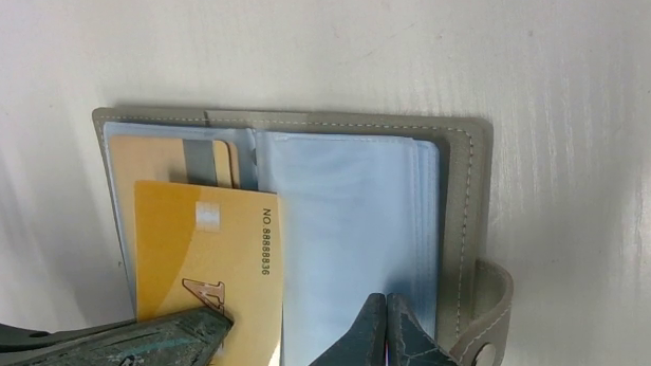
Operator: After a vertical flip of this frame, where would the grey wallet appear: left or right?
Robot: Right
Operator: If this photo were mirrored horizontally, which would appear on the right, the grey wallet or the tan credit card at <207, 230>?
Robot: The tan credit card
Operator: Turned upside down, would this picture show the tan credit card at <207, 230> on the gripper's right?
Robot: Yes
